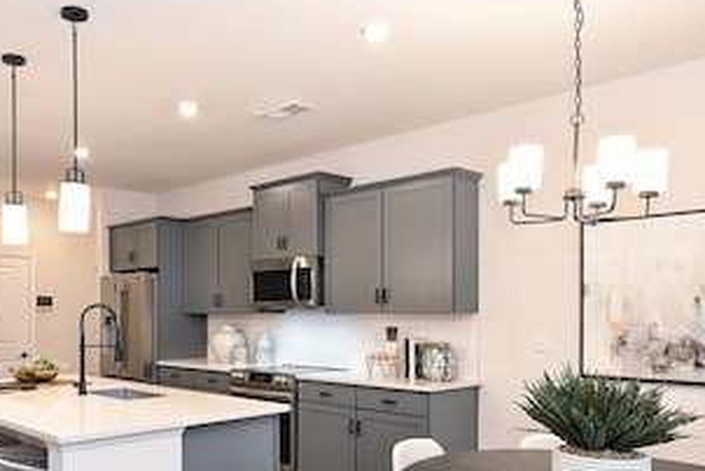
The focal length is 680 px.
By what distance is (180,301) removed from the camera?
21.2 ft

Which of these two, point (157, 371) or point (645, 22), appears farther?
point (157, 371)

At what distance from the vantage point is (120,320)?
6437mm

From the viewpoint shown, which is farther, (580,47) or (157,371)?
(157,371)

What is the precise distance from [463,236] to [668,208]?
1.18m

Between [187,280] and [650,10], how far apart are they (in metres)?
4.51

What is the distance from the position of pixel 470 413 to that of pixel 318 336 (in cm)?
157

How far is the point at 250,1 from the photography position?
294 cm

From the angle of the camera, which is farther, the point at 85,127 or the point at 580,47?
the point at 85,127

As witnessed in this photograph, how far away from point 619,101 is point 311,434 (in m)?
2.84

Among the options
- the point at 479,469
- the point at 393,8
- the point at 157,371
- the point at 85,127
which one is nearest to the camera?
the point at 479,469

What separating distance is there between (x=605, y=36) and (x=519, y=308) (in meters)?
1.68

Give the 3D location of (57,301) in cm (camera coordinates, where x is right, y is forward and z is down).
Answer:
(-338, 739, 75)

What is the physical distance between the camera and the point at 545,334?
14.1ft

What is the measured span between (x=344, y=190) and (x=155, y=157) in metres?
1.62

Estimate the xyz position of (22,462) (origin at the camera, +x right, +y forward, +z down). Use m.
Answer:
(-1.50, 2.85, 1.03)

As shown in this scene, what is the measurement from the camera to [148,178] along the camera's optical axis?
645cm

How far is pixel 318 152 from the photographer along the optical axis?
5667 mm

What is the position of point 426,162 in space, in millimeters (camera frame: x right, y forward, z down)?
(488, 5029, -496)

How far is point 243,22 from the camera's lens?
3.13m

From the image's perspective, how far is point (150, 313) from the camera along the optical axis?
20.5ft

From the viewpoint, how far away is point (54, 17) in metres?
2.97

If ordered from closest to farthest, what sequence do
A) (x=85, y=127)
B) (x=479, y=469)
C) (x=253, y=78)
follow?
(x=479, y=469), (x=253, y=78), (x=85, y=127)
